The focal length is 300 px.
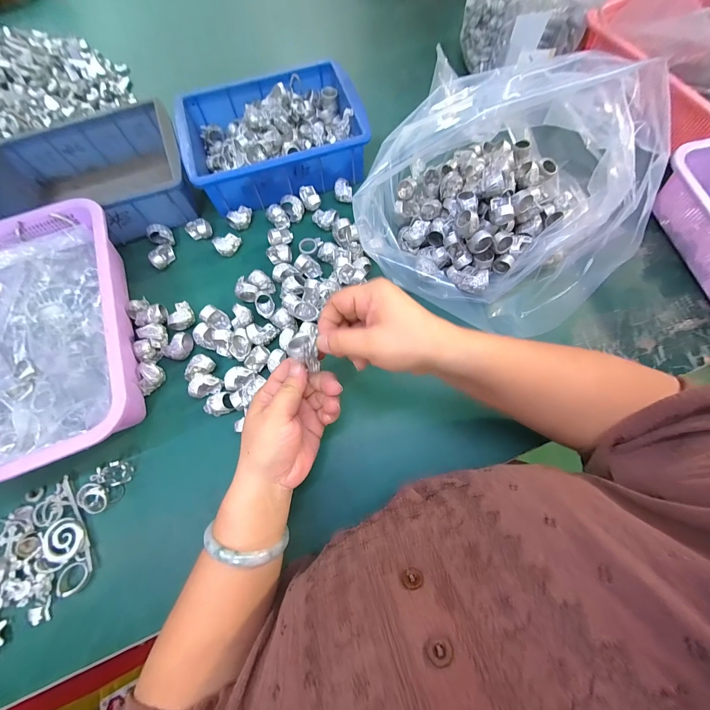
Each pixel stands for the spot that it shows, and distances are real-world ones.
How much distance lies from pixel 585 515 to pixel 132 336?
0.464 m

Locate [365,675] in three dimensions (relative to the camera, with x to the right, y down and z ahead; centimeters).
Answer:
(0.5, 16.0, 15.3)

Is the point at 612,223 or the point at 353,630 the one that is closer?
the point at 353,630

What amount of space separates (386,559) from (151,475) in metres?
0.280

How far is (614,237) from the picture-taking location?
1.019 feet

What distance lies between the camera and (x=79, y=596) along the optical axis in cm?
29.5

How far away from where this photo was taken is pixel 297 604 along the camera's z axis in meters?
0.207

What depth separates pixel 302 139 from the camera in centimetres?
43.0

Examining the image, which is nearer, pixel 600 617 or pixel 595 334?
pixel 600 617

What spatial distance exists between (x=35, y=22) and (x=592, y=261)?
108.8 centimetres

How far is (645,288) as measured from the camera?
383 millimetres

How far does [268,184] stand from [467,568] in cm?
47.0

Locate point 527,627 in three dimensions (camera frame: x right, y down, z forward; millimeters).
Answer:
(85, 135, 151)

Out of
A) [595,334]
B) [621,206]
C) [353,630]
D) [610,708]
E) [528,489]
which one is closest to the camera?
[610,708]

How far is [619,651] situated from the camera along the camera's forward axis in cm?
13.1

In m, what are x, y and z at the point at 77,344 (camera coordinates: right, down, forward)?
(-0.308, -0.011, 0.338)

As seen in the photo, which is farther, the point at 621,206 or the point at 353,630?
the point at 621,206

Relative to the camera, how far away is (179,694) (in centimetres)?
20.9

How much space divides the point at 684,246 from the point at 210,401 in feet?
1.965

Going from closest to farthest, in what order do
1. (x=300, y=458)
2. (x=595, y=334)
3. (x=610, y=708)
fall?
(x=610, y=708), (x=300, y=458), (x=595, y=334)

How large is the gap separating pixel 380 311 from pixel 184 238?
0.363 m

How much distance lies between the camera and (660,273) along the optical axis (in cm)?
39.0

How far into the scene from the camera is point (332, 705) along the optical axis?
14.7 cm
